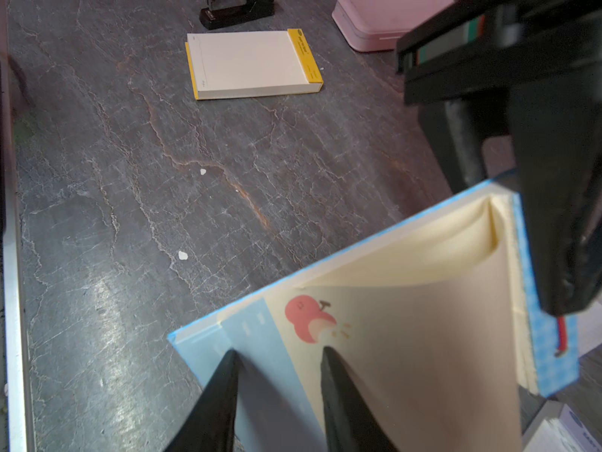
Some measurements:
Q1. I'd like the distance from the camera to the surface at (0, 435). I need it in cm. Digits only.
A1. 14

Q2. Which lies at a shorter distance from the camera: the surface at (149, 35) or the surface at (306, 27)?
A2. surface at (149, 35)

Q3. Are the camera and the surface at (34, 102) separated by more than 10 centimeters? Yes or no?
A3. yes

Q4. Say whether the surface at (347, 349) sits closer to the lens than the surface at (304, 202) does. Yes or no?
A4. yes

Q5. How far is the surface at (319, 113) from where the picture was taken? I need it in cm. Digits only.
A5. 30

